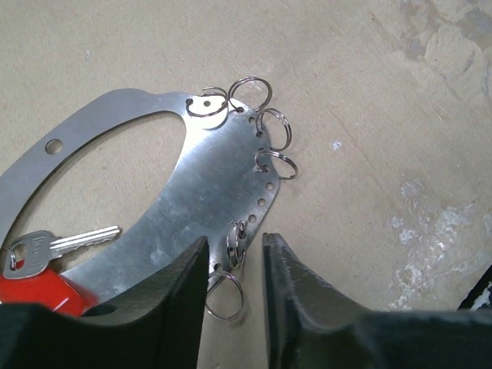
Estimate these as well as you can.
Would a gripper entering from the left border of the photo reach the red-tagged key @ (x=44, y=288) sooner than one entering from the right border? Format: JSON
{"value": "yes"}
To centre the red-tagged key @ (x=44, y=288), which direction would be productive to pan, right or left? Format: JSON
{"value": "left"}
